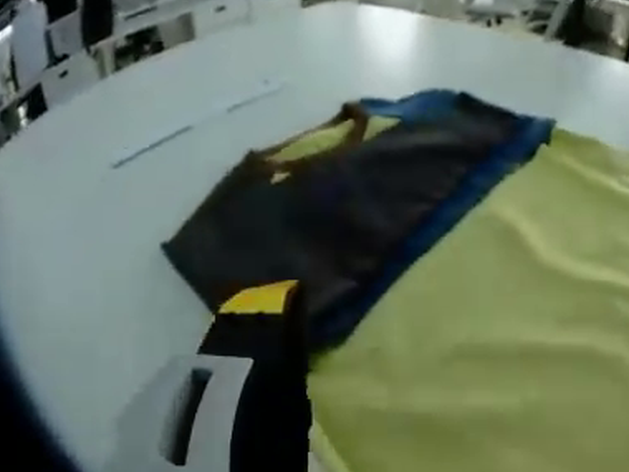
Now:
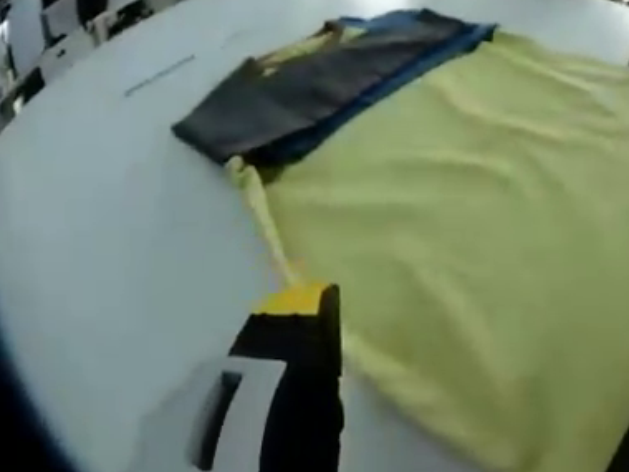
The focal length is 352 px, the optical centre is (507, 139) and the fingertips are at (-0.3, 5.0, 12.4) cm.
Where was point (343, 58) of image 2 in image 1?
[375, 169]
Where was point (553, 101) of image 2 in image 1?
out of view
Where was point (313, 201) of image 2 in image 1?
[368, 405]
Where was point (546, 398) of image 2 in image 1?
out of view
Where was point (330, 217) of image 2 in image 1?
[395, 432]
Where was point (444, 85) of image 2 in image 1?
[510, 217]
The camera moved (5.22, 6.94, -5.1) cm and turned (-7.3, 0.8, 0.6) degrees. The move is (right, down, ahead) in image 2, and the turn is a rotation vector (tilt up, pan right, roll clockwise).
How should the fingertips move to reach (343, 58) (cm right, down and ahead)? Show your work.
Match in image 1: (375, 169)
Lens distortion: too large to triangulate
Depth ~ 30.3 cm
Right of the camera ~ -15.6 cm
Down from the camera ~ -7.7 cm
Offset = (right, down, depth) - fingertips = (-15.6, -7.7, 30.3) - (-0.3, 5.0, 12.4) = (-15.3, -12.7, 17.9) cm
If I closed now, would that point be between the fingertips? no
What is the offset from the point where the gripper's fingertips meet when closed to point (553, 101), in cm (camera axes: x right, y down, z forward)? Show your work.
Match in image 1: out of view, so can't triangulate
Depth ~ 29.2 cm
Right of the camera = (x - centre x) * depth / focal length = (553 - 507) * 29.2 / 352 = 3.8 cm
Down from the camera = (y - centre y) * depth / focal length = (101 - 139) * 29.2 / 352 = -3.2 cm
Offset = (right, down, depth) - fingertips = (3.8, -3.2, 29.2) - (-0.3, 5.0, 12.4) = (4.1, -8.2, 16.8) cm
If I closed now, would that point be between the fingertips? no
